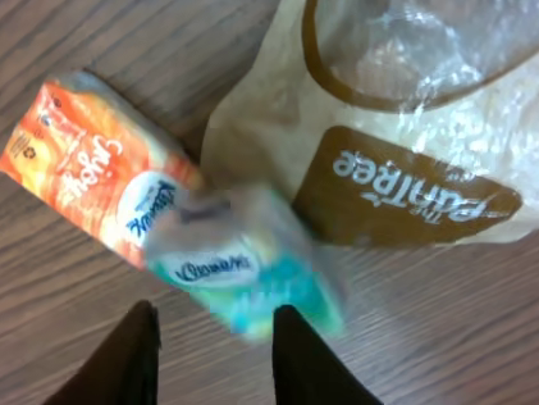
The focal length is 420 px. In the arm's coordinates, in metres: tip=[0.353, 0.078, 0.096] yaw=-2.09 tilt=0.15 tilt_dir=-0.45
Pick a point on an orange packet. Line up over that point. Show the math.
Orange packet: at (90, 155)
Spot straight below the gripper: (230, 186)
Gap right in the image ≈ -0.055 m
Gap up in the image ≈ 0.020 m
Image right, in the arm's axes = (cos(yaw), sin(yaw)) = (cos(-2.09), sin(-2.09)) = (-0.496, -0.868)
Image up, in the arm's axes = (-sin(yaw), cos(yaw)) = (0.868, -0.496)
Move = gap right × image right + gap up × image up = -0.055 × (-0.496, -0.868) + 0.020 × (0.868, -0.496) = (0.045, 0.038) m
Target = tip + move = (0.353, 0.078) + (0.045, 0.038) = (0.398, 0.116) m
Length of the move = √(0.045² + 0.038²) = 0.059 m
Lined up before moving (within 0.02 m)? 0.059 ≥ 0.02, so no
